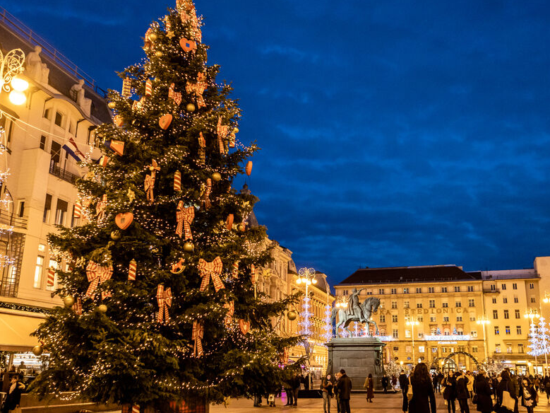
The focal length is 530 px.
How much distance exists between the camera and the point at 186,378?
13.6 m

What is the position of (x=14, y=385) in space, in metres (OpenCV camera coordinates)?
(-8.09, 5.55, 17.06)

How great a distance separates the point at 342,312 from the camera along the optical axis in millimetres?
42278

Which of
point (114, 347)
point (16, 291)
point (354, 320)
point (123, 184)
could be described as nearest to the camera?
point (114, 347)

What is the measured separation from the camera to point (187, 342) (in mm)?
13659

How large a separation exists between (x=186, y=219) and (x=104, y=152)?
11.2ft

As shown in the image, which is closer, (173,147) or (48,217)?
(173,147)

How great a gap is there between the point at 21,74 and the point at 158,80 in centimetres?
1653

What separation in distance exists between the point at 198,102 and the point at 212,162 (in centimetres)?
183

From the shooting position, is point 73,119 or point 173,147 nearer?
point 173,147

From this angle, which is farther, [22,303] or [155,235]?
[22,303]

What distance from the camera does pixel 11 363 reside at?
26534mm

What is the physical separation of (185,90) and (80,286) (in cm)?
651

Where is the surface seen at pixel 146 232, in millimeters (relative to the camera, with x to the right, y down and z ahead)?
(-3430, 689, 14490)

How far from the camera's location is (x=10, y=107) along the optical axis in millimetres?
28445

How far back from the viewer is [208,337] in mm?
14339

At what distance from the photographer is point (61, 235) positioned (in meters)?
14.7

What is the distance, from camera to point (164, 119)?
15.1m

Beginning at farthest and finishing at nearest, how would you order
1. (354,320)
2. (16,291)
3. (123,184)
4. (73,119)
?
1. (354,320)
2. (73,119)
3. (16,291)
4. (123,184)

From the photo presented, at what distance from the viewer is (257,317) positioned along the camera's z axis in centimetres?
1570

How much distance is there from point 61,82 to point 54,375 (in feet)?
84.1

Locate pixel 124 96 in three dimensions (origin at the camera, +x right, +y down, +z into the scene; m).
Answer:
(-4.68, -3.42, 16.91)

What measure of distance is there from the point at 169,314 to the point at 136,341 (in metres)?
1.34
